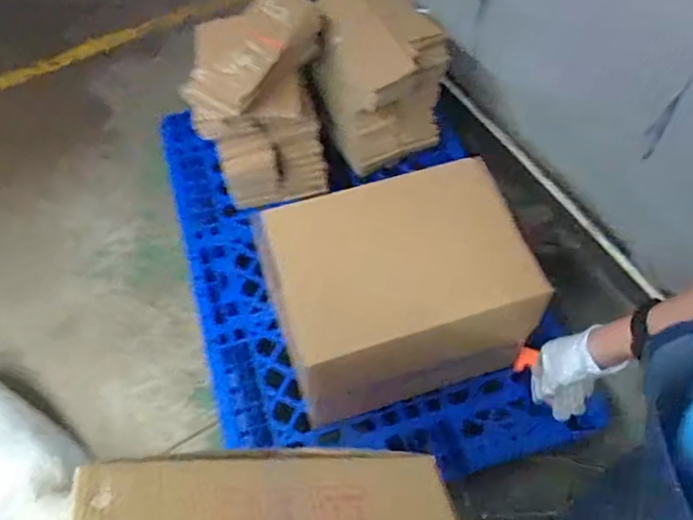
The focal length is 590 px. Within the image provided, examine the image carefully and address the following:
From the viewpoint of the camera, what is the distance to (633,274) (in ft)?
5.30

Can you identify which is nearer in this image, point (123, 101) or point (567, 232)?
point (567, 232)

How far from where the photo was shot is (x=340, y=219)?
1199mm

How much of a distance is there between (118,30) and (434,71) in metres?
1.65

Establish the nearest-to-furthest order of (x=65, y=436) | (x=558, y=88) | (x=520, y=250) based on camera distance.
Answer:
(x=520, y=250)
(x=65, y=436)
(x=558, y=88)

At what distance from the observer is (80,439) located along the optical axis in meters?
1.47

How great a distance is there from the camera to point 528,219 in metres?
1.70

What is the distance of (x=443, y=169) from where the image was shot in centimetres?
121.0

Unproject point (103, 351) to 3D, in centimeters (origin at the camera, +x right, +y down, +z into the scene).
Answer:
(-66.5, 24.9, 161.9)

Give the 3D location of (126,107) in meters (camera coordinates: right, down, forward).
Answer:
(-0.921, -0.639, 2.476)

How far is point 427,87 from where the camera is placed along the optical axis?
1642 mm

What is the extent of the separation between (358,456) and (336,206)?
0.67 metres

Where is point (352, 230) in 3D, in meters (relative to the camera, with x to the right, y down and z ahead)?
(0.013, -0.059, 1.198)

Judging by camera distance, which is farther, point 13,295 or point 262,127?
point 13,295

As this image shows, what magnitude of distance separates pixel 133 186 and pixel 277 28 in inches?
33.91

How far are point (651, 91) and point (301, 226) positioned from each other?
1120mm

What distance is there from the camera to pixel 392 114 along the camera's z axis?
1628 mm

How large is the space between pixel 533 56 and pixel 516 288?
96.4 centimetres

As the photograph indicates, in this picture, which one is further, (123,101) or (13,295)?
(123,101)

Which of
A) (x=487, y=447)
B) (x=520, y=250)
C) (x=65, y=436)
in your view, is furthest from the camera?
(x=65, y=436)

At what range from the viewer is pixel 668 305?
55.8 cm

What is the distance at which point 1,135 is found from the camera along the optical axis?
228.9 centimetres

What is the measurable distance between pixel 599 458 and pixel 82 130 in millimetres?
2201
